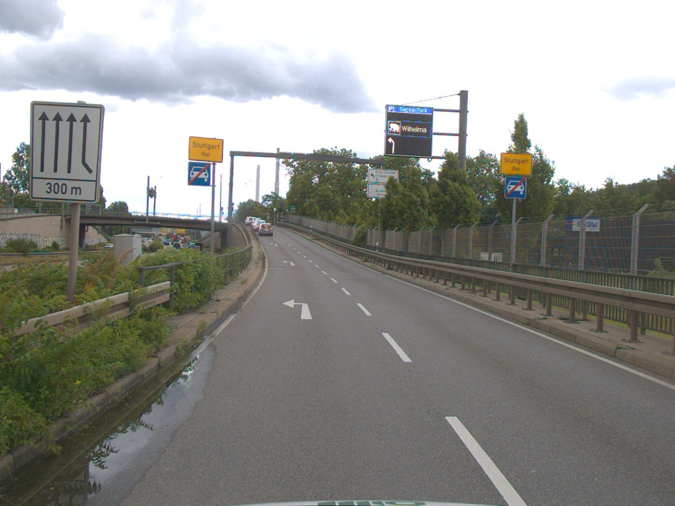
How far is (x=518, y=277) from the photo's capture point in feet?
55.7

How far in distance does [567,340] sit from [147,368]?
7.65 m

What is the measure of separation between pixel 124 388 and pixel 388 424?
2.86m

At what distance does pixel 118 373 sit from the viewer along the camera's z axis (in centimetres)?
706

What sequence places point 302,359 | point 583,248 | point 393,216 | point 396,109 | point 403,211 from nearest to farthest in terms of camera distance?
point 302,359 < point 583,248 < point 396,109 < point 403,211 < point 393,216

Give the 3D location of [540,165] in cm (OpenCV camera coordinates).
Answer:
(650, -266, 2179)

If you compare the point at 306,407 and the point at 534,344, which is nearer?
the point at 306,407

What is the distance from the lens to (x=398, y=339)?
38.3ft

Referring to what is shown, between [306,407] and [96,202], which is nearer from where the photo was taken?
[306,407]

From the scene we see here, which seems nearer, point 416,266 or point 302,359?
point 302,359

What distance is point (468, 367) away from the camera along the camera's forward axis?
30.1 feet

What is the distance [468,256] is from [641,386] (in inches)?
703

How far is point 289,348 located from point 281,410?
3.94 m

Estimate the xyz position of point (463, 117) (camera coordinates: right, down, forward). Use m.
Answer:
(6.32, -6.48, 34.27)

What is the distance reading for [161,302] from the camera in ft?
35.3

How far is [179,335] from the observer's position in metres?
10.8

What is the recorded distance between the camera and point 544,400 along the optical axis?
7.17 m

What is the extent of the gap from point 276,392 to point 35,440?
300cm

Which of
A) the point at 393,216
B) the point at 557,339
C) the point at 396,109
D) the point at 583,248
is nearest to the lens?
the point at 557,339

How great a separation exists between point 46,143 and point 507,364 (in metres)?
8.26

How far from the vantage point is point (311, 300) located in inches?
758

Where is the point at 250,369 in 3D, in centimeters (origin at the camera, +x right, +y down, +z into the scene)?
(-111, 141, 868)

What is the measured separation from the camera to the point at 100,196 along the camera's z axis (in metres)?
11.4
